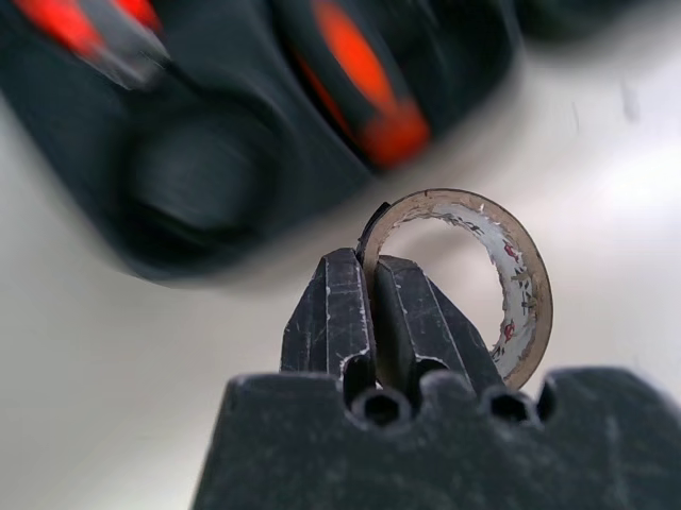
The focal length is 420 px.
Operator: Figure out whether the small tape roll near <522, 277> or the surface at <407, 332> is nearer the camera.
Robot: the surface at <407, 332>
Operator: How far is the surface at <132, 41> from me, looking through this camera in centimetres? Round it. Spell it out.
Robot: thirteen centimetres
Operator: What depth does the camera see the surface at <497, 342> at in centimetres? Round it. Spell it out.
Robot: twelve centimetres
